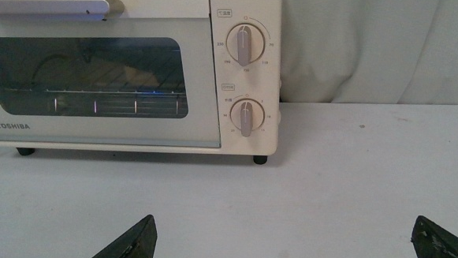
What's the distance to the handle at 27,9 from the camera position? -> ~27.8 centimeters
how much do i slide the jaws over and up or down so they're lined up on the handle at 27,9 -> 21.1 centimeters left, then 4.2 centimeters up
